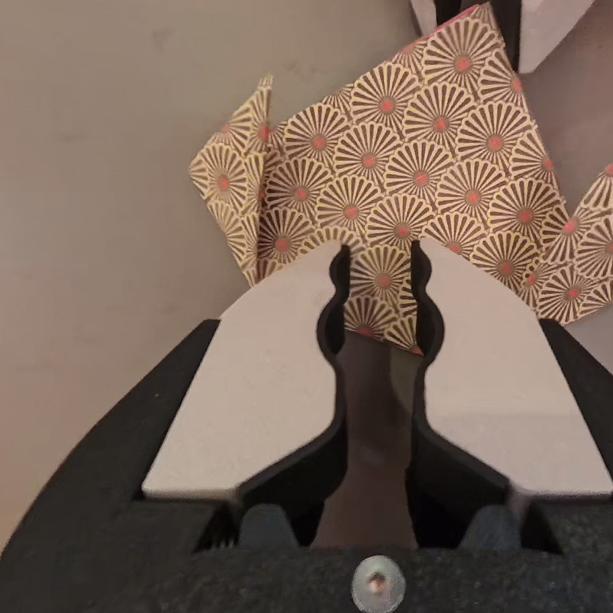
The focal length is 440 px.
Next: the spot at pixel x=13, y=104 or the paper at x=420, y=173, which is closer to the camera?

the paper at x=420, y=173

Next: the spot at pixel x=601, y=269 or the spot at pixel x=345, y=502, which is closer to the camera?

the spot at pixel x=601, y=269

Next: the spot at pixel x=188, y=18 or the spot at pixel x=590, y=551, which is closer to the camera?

the spot at pixel x=590, y=551

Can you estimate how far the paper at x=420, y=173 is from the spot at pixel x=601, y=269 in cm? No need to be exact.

~6 centimeters

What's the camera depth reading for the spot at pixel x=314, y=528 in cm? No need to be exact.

~15 centimeters

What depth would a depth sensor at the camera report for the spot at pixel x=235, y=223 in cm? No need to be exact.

~15 centimeters

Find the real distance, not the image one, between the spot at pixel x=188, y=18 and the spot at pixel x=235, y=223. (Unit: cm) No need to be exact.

~8 centimeters

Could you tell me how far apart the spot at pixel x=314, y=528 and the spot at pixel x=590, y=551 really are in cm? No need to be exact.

~11 centimeters

